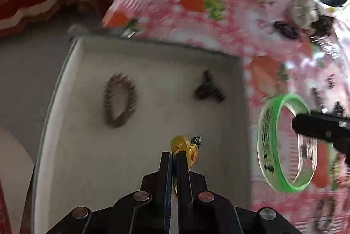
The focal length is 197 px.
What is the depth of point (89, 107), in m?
0.21
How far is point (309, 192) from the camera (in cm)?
21.9
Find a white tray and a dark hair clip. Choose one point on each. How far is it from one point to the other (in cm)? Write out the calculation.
White tray: at (67, 131), depth ≈ 19.5 cm
Dark hair clip: at (208, 89), depth ≈ 22.9 cm
Offset in the image plane ≈ 16.5 cm
Depth offset = 22.9 − 19.5 = 3.4 cm
Straight-line distance = √(offset in the image plane² + depth offset²) = √(16.5² + 3.4²) = 16.8 cm
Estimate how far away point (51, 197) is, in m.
0.16
